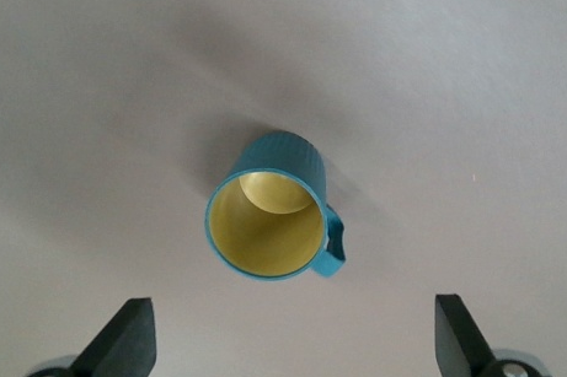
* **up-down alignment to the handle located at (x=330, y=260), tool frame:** down: 51 mm
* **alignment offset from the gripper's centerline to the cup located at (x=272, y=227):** left: 30 mm, down: 43 mm
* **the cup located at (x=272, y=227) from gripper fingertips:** 219 mm
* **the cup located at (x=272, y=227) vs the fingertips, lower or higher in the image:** higher
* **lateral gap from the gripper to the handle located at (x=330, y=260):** right: 15 mm
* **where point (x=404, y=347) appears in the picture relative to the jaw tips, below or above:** below
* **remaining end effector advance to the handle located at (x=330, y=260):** 165 mm
